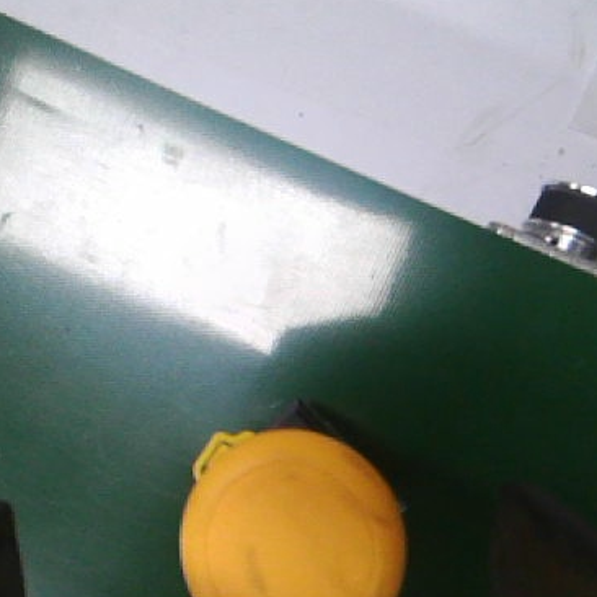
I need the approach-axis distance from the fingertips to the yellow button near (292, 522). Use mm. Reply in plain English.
For the fingertips to be even with the yellow button near (292, 522), the arm must advance 14 mm.
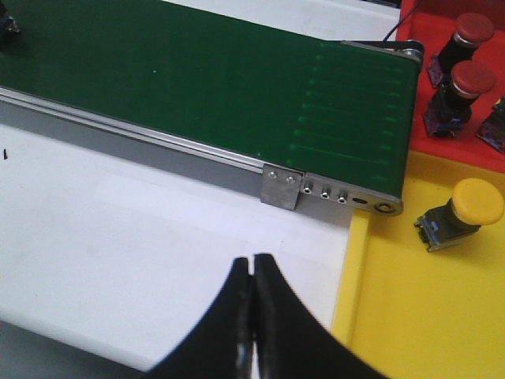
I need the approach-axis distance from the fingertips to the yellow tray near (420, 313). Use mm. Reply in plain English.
For the fingertips to be even with the yellow tray near (420, 313), the arm must advance 170 mm.
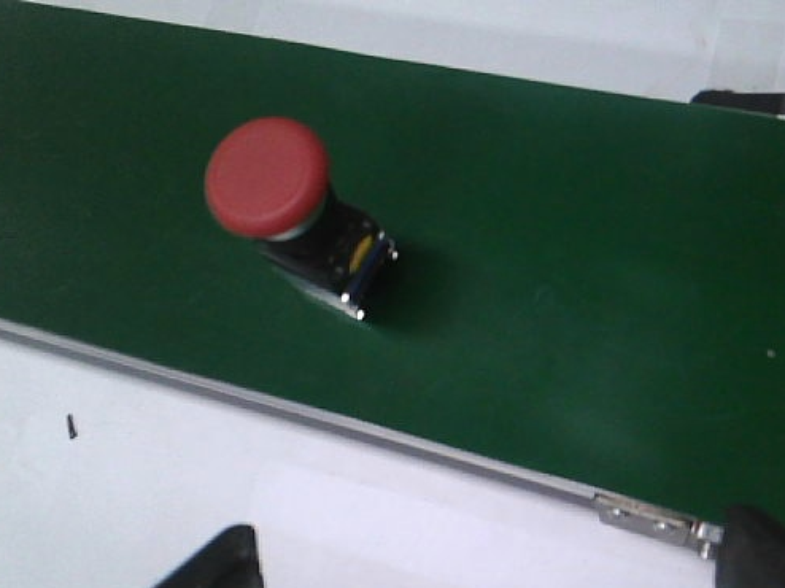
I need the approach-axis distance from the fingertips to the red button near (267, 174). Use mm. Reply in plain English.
For the fingertips to be even with the red button near (267, 174), the arm must advance 137 mm.
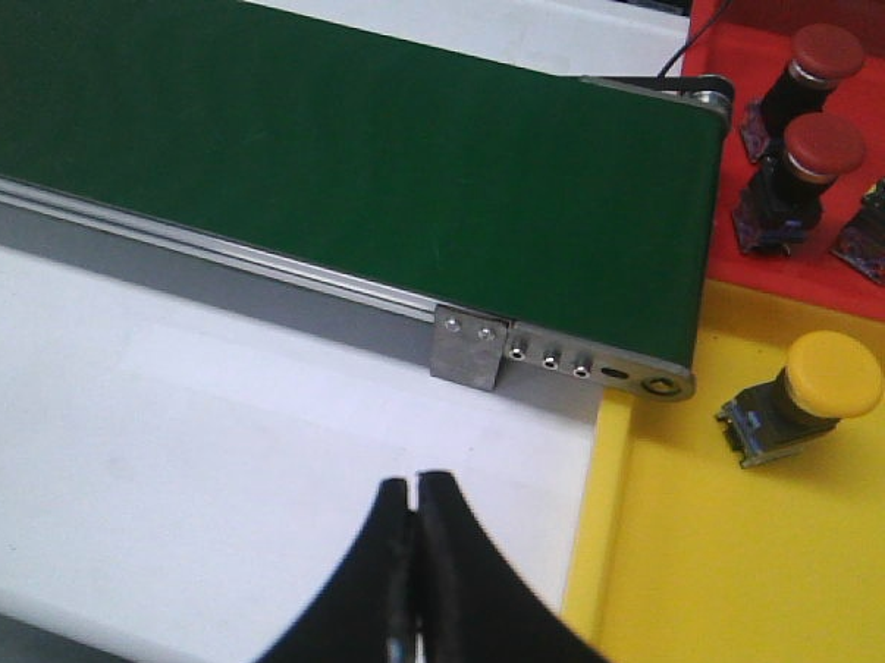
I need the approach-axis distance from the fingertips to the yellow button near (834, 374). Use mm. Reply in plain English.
For the fingertips to be even with the yellow button near (834, 374), the arm must advance 172 mm.
